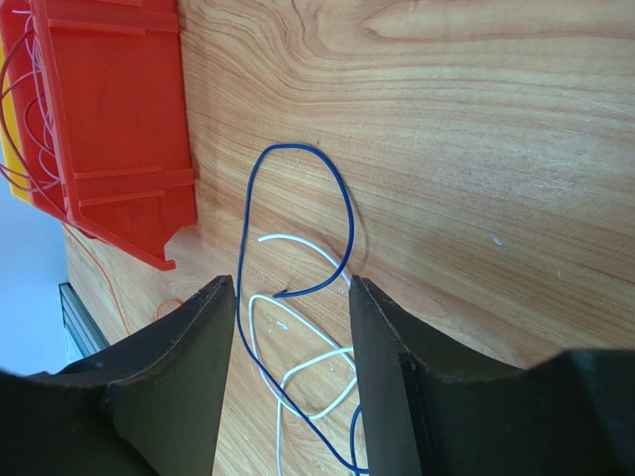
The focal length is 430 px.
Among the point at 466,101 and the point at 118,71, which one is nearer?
the point at 466,101

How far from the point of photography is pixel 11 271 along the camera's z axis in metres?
0.643

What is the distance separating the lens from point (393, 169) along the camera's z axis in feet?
0.516

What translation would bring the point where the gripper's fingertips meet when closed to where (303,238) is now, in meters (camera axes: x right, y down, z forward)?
(0.003, -0.016, 0.052)

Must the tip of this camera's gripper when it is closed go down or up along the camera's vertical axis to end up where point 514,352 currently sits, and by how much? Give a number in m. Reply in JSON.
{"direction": "down", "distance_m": 0.019}

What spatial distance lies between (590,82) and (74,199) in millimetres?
226

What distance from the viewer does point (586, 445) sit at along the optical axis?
34 mm

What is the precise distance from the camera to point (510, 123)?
12.4cm

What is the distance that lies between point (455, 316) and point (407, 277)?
22mm

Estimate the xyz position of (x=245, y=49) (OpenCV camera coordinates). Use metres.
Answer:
(-0.036, -0.093, 0.209)

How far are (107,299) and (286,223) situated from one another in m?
0.374

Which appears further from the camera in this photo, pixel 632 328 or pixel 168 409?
pixel 632 328

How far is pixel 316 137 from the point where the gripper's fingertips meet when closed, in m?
0.069

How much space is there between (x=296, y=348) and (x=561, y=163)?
0.494 ft

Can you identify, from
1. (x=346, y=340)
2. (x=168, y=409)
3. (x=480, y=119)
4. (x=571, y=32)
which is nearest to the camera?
(x=168, y=409)

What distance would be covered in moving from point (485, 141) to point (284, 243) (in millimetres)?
111

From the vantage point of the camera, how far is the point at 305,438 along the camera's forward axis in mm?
230

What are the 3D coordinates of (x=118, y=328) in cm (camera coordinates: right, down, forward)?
(-23.0, 10.4, 47.8)

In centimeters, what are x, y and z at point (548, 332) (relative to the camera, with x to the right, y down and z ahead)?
(6.7, 2.7, 12.7)

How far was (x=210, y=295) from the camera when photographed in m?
0.118

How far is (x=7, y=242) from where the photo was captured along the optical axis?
0.625 metres

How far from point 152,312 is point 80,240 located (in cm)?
23.9

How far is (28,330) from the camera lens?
2.266ft

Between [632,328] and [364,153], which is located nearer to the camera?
[632,328]

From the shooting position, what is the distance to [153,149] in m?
0.250

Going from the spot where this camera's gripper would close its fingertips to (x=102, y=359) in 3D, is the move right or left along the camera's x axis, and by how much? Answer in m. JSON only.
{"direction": "left", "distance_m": 0.029}

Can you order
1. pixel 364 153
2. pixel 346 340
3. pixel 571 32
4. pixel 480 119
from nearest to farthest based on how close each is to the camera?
pixel 571 32 < pixel 480 119 < pixel 364 153 < pixel 346 340
